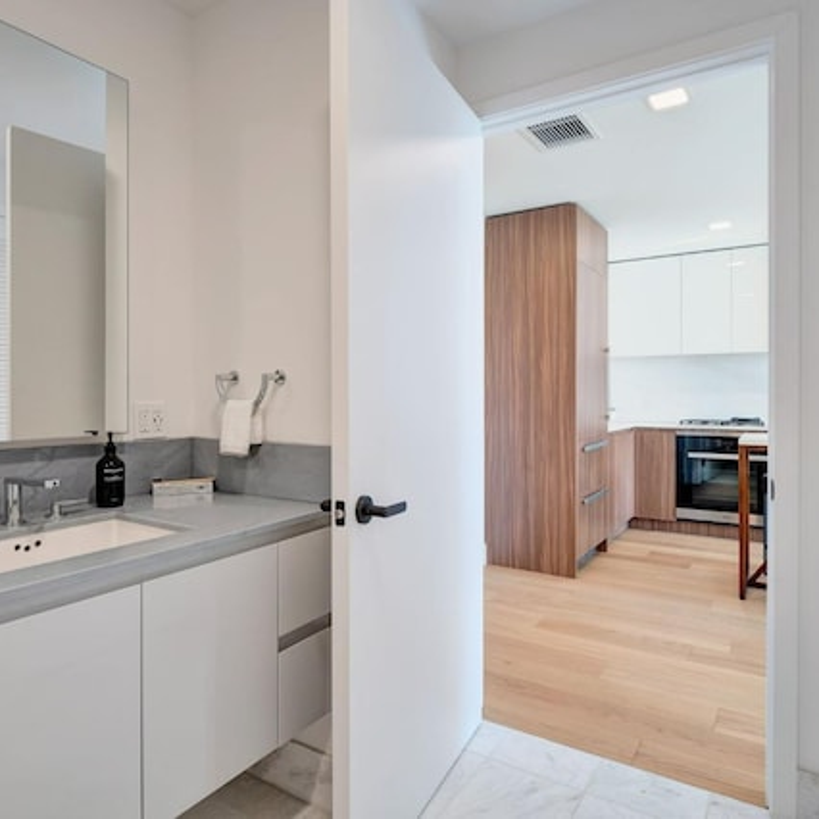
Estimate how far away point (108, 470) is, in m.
1.696
